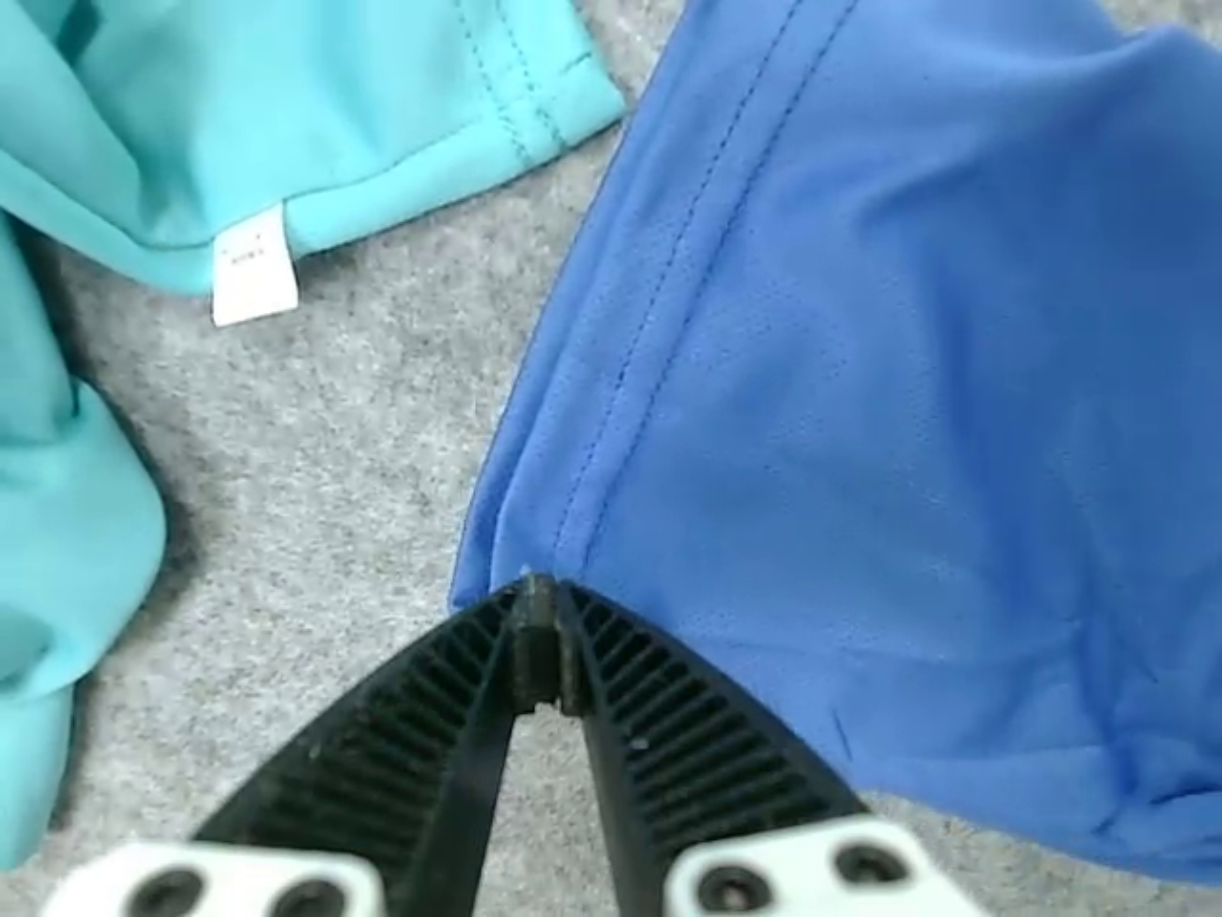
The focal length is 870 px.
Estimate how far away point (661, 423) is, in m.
0.150
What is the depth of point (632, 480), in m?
0.153
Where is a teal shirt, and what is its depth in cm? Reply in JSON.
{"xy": [289, 98], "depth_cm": 14.8}
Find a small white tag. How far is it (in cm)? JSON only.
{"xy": [254, 268], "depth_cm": 14.3}
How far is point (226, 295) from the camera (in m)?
0.143
